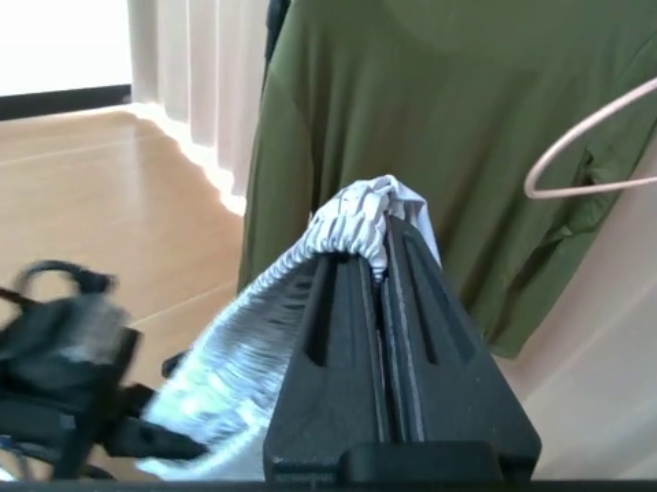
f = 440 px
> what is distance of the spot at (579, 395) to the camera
I'd say 70.7 cm.
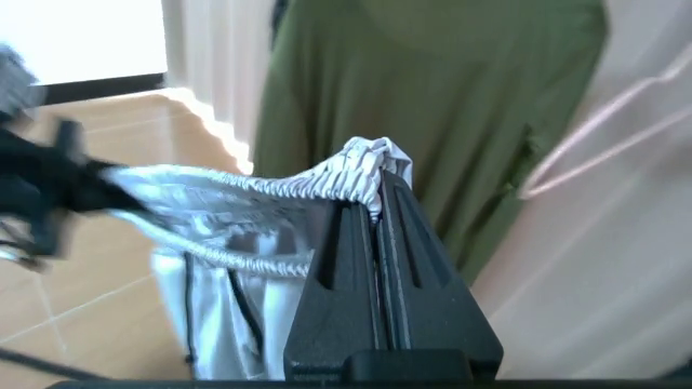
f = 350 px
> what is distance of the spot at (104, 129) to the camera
I'd say 135.5 cm.
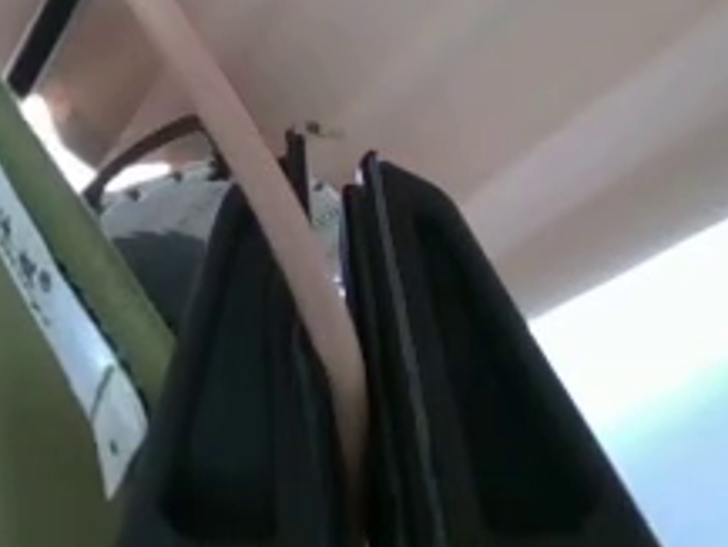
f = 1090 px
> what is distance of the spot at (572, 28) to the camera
I'd say 94.3 cm.
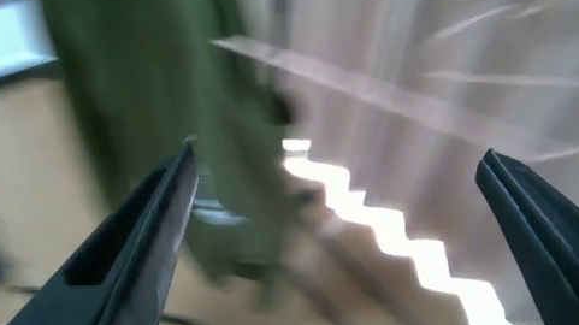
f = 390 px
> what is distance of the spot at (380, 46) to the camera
I'd say 82.1 cm.
